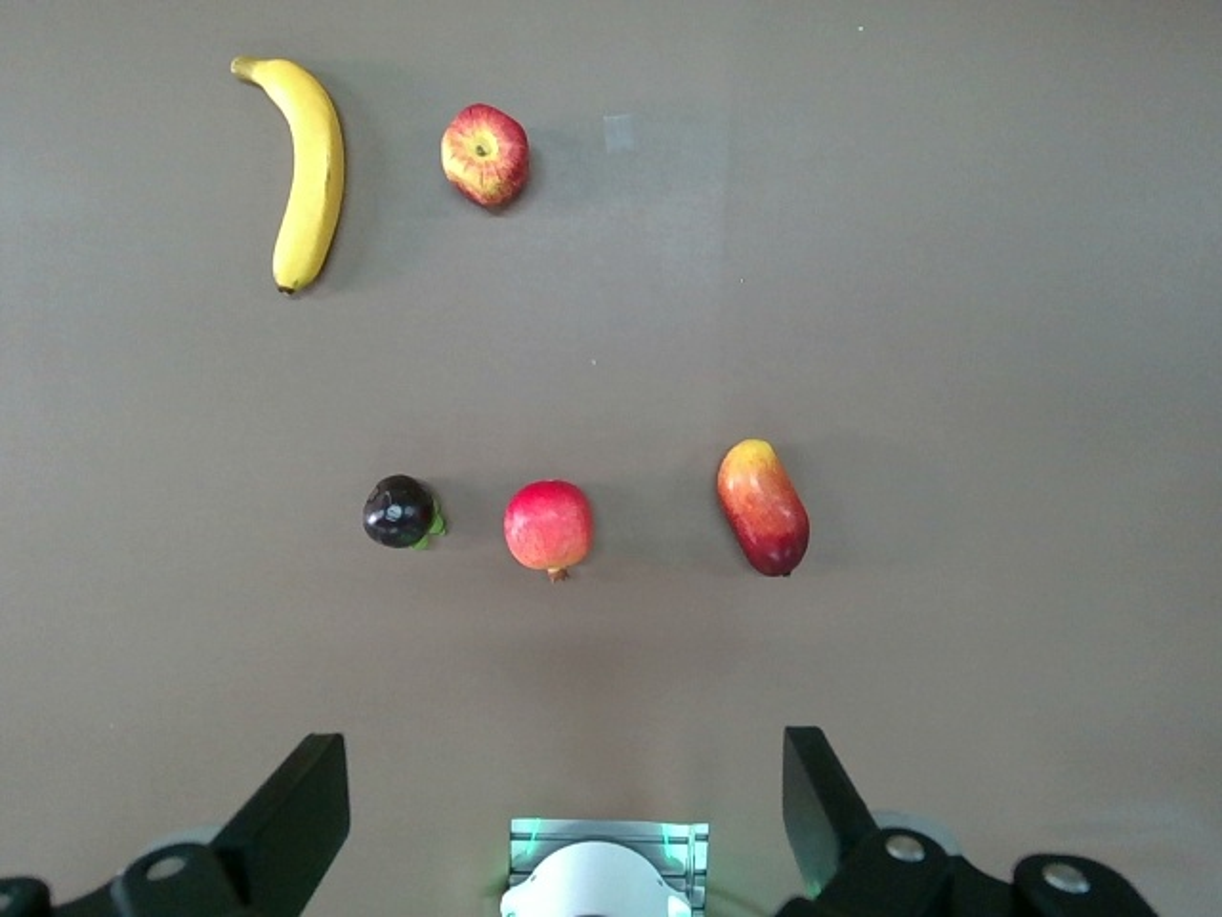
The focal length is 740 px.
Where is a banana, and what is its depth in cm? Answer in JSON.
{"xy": [312, 211], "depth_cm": 60.1}
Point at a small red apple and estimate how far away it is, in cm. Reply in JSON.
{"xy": [485, 151], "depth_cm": 56.9}
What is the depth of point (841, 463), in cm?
66.5
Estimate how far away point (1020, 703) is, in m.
0.704
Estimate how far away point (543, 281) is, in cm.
64.1
